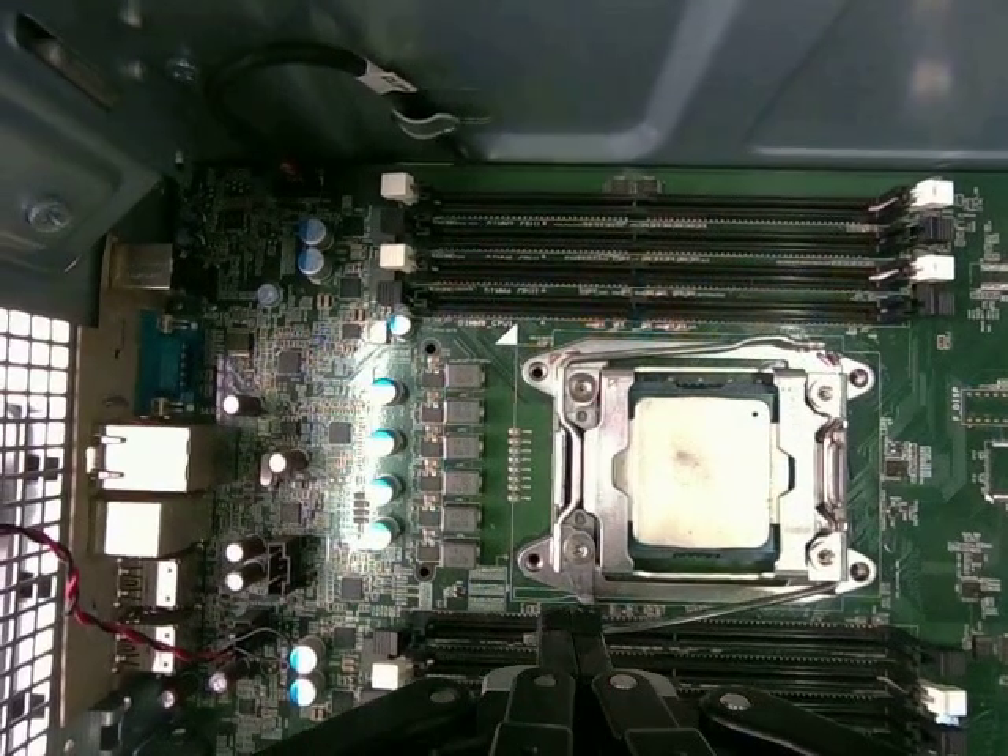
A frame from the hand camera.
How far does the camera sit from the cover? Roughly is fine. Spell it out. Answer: one hundred seventy-five millimetres
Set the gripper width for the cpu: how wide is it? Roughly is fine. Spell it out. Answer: forty-three millimetres
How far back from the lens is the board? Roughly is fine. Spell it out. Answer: one hundred eighty-seven millimetres
